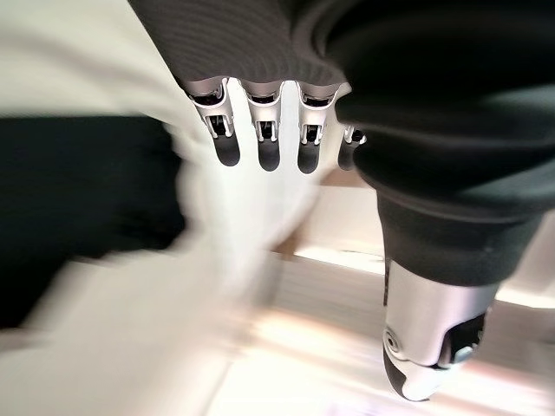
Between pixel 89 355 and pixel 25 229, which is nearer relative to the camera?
pixel 25 229

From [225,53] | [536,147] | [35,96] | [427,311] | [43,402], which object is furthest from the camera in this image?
[43,402]

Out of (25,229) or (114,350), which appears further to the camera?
(114,350)

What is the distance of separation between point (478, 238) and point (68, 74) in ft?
1.287

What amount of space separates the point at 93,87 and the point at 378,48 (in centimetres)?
37.7

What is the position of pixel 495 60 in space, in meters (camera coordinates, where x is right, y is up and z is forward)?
(0.034, 0.026, 0.043)

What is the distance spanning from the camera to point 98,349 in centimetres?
42.2

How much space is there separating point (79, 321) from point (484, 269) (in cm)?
47.3

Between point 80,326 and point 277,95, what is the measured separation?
16.92 inches

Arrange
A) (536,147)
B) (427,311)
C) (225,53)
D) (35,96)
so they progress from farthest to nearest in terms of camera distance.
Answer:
1. (35,96)
2. (427,311)
3. (225,53)
4. (536,147)

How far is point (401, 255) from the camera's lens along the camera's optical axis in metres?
0.087

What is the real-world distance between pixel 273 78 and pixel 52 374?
0.501m

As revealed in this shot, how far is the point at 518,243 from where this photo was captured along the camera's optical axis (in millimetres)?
62

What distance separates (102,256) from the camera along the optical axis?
0.383 meters

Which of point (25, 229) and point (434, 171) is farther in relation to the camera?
point (25, 229)

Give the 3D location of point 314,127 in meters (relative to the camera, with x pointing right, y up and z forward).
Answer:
(0.019, 0.058, 0.164)

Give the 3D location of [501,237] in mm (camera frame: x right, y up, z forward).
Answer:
(49, -3, 61)

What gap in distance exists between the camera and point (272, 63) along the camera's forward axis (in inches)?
2.86

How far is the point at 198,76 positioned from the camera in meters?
0.083

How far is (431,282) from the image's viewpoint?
9.6cm

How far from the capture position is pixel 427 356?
0.133 meters

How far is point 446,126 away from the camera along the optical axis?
5.2cm

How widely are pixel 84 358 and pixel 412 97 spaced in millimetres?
528
